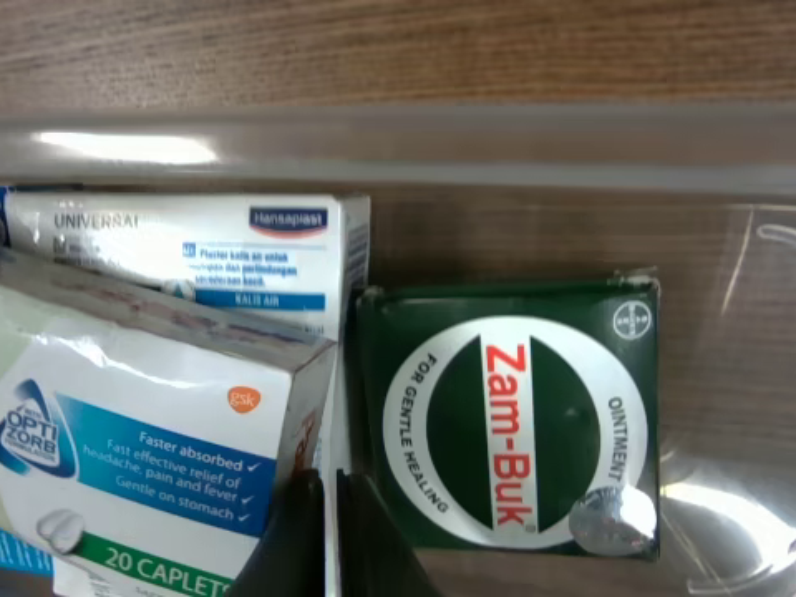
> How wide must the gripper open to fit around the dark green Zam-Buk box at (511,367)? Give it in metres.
That'd be about 0.061 metres.
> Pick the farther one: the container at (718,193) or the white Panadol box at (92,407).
My answer is the container.
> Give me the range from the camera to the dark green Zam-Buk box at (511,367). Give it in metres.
About 0.112 metres from the camera.
